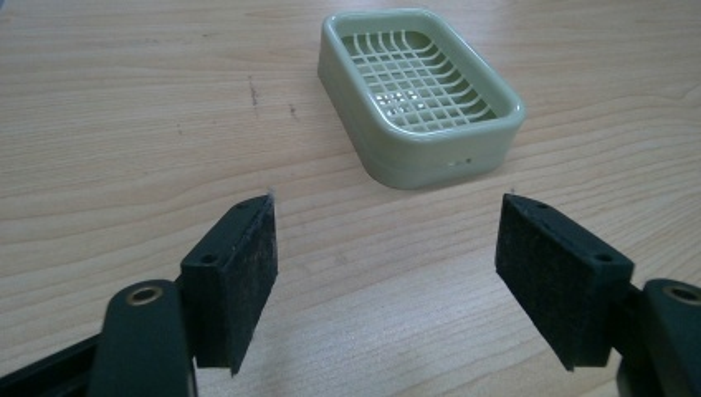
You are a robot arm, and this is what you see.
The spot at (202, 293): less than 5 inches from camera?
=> Yes
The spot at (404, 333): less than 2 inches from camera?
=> No
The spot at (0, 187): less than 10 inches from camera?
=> Yes
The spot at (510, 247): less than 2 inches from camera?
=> No
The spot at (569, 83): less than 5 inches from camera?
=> No
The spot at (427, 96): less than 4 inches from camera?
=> No
